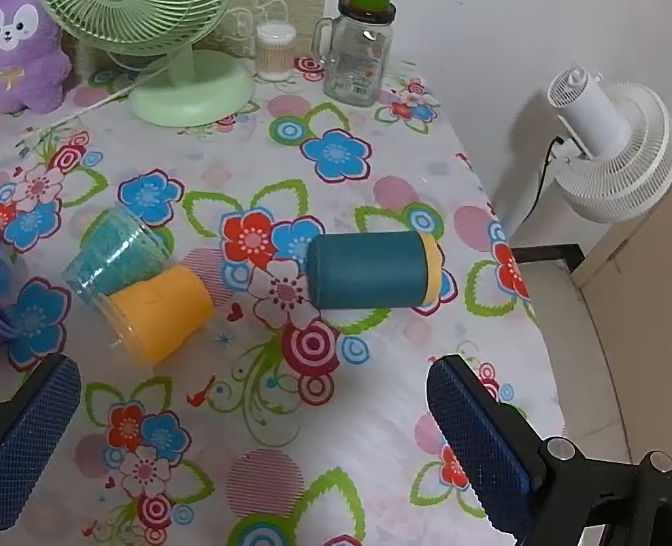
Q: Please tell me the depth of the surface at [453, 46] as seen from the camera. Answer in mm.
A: 624
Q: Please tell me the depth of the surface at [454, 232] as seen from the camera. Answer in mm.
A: 442
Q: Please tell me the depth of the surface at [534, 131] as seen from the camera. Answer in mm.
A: 825
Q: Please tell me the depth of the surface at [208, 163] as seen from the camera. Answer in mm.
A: 442
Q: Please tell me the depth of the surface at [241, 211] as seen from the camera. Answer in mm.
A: 414
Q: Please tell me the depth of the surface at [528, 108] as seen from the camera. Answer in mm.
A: 765
